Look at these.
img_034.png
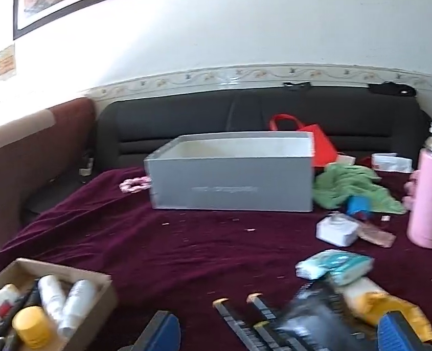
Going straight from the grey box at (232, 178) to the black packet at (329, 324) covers 31.5 centimetres.
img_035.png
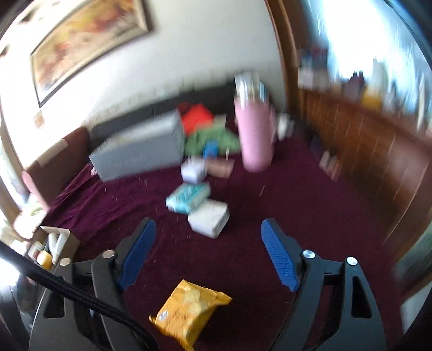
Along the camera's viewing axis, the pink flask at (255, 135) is 31.5 centimetres out.
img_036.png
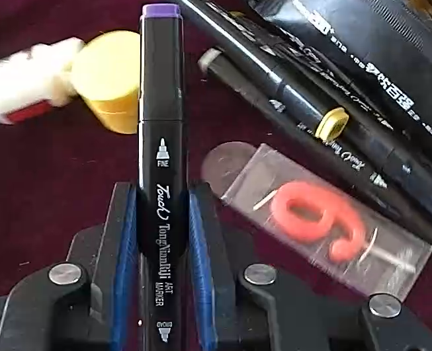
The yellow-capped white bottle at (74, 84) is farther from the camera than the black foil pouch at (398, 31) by 4.0 centimetres.
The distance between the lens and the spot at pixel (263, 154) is 17.8 centimetres.
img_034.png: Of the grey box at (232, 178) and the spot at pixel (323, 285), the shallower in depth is the spot at pixel (323, 285).
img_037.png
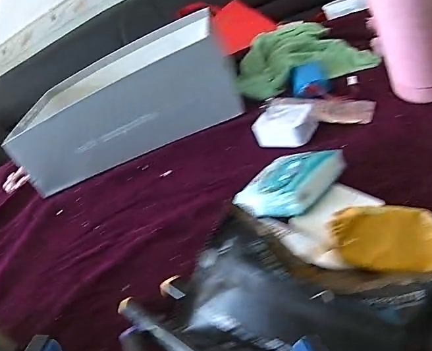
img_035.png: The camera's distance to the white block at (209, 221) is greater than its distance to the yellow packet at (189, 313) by 11.2 centimetres.
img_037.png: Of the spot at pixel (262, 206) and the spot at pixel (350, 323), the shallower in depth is the spot at pixel (350, 323).
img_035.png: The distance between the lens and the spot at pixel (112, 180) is 46.4 centimetres.
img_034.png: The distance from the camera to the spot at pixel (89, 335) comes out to 28.7 centimetres.
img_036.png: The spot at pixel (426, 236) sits 14.7 centimetres from the camera.
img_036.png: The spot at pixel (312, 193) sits 16.3 centimetres from the camera.
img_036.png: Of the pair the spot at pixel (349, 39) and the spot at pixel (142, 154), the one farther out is the spot at pixel (349, 39).
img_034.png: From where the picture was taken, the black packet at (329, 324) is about 21.6 centimetres away.
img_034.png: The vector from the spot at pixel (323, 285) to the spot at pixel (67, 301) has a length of 27.7 centimetres.
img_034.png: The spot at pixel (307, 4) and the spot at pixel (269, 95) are 56.4 centimetres apart.
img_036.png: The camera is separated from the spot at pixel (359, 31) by 14.1 centimetres.
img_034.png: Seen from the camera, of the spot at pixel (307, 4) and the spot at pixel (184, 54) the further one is the spot at pixel (184, 54).
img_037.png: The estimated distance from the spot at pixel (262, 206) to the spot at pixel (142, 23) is 126.0 centimetres.
